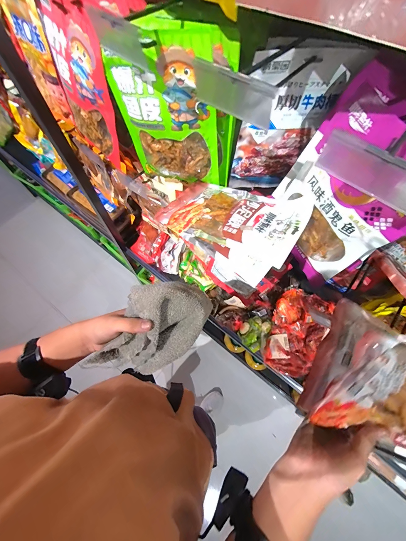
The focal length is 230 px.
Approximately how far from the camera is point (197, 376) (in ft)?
4.648

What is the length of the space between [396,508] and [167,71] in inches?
109.53

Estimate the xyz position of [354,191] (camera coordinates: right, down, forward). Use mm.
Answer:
(216, -112, 338)

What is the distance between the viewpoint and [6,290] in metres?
2.034

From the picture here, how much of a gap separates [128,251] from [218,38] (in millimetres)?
878

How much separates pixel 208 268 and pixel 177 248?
0.965ft

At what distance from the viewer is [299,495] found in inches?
11.29

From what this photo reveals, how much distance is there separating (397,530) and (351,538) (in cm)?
37.1

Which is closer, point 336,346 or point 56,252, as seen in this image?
point 336,346

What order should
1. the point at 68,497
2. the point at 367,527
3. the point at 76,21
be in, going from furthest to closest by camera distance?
the point at 367,527, the point at 76,21, the point at 68,497

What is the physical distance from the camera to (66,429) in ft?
0.863

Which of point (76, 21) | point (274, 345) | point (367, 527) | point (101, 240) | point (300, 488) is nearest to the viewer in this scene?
point (300, 488)

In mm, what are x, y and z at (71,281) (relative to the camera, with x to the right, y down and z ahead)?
(-1333, 119, 2324)

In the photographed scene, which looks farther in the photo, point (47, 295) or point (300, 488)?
point (47, 295)

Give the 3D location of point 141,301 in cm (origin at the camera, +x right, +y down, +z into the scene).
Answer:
(-9.1, 4.7, 34.4)

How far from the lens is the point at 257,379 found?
1.348 meters

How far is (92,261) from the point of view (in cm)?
234.1

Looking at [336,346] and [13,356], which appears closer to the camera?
[336,346]

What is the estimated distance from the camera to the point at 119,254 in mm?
1459

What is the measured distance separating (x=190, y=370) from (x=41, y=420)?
1.228m

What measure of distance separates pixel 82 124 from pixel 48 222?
2079 millimetres

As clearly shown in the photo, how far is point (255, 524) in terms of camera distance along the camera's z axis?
0.293m

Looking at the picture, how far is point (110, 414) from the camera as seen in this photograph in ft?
1.001
